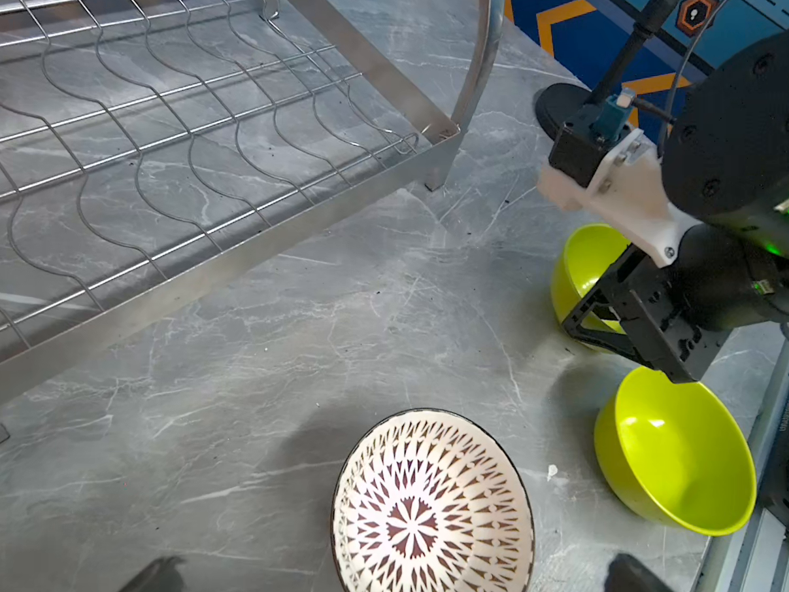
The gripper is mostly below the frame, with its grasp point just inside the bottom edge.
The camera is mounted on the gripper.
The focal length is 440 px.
Straight-line range from the fingertips to the steel dish rack located at [72, 132]: 40.8 centimetres.
The lateral shift required before the jaws line up with the white bowl located at [430, 503] is 2.1 centimetres right.
The along-axis distance from the fingertips to the white bowl located at [430, 503] works out to 13.7 centimetres.
